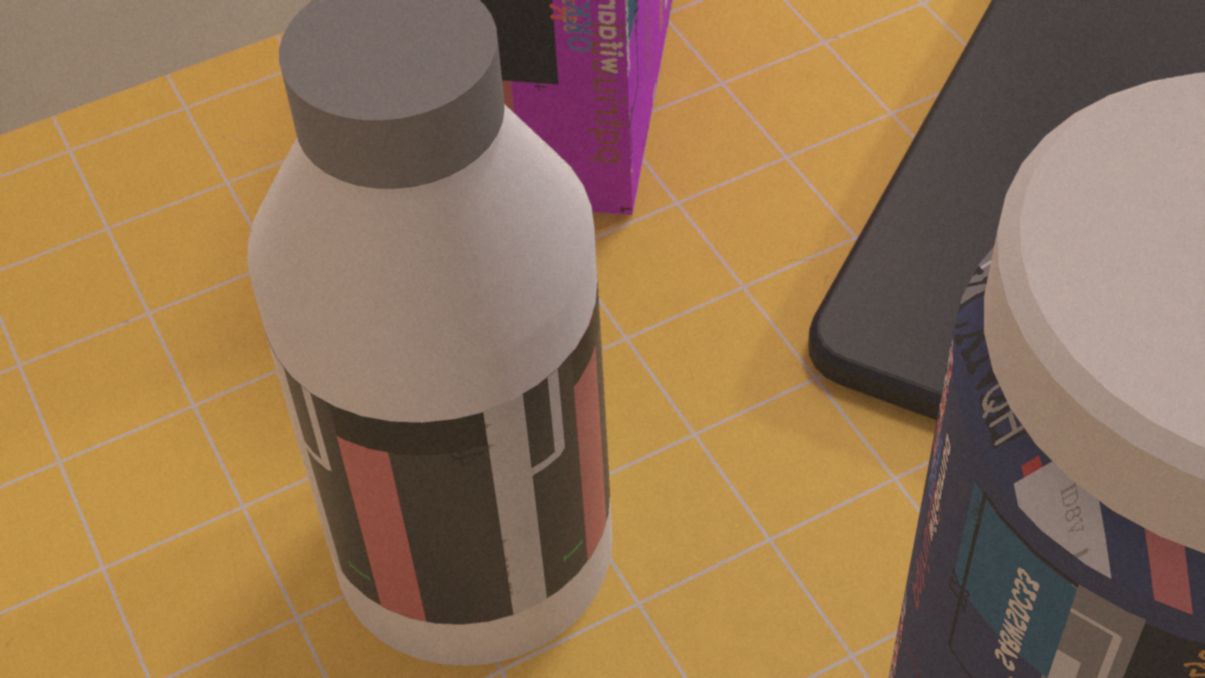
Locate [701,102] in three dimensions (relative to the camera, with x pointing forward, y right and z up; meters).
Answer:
(0.413, 0.023, 0.056)

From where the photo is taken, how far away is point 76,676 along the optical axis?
1.058ft

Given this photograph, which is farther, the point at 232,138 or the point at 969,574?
the point at 232,138

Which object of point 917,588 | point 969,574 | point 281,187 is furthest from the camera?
point 281,187

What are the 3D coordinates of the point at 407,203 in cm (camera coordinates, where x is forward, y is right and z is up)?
(24.4, -2.7, 1.9)

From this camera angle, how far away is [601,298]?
0.38 meters

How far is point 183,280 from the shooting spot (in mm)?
383

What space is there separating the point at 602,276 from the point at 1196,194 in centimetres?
20.6

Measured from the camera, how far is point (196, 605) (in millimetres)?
331

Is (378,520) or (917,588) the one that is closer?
(917,588)

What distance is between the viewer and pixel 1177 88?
0.19 metres

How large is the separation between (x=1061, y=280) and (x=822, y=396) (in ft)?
0.60

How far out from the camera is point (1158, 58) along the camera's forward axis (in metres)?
0.41

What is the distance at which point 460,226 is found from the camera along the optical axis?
24.7 cm

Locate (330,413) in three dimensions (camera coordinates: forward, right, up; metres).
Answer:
(0.268, -0.042, -0.011)

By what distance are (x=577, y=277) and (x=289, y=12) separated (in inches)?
24.46

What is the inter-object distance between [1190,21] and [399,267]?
0.24 meters

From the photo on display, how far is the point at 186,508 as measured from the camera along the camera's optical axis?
345 mm

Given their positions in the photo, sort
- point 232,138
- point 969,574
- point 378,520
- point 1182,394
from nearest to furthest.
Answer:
point 1182,394
point 969,574
point 378,520
point 232,138

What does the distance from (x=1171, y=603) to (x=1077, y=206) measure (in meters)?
0.04

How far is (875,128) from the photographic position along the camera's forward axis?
1.330 ft

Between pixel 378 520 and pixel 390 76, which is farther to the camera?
pixel 378 520

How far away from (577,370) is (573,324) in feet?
0.04
